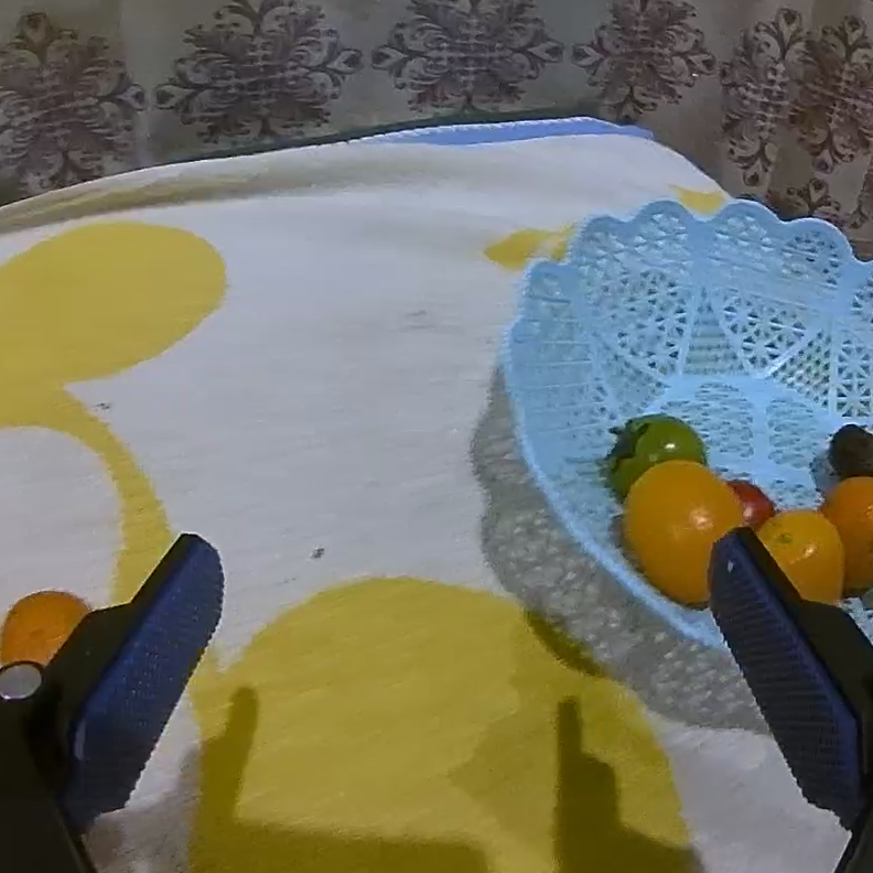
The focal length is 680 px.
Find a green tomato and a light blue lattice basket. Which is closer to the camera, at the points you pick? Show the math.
Green tomato: at (646, 439), depth ≈ 21.8 cm
Light blue lattice basket: at (744, 324), depth ≈ 29.1 cm
Compare the depths: 21.8 < 29.1
Closer to the camera: green tomato
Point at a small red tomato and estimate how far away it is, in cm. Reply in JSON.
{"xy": [756, 508], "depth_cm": 20.1}
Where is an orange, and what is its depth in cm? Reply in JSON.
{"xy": [866, 508], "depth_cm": 19.2}
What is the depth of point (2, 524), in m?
0.210
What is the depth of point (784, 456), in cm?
25.0
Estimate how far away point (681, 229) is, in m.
0.286
